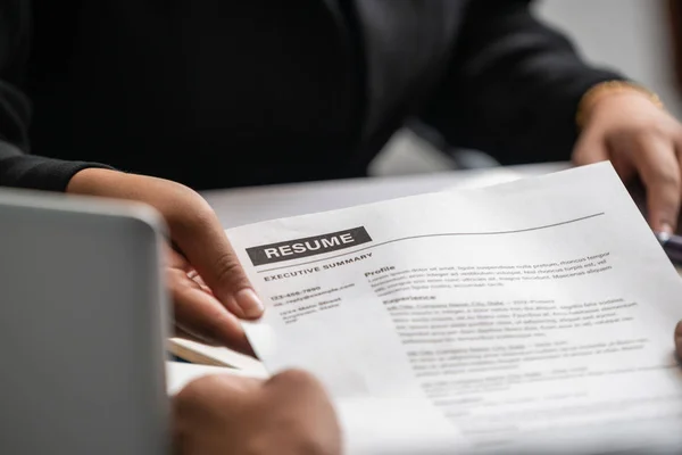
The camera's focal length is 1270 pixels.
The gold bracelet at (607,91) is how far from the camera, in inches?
About 36 inches

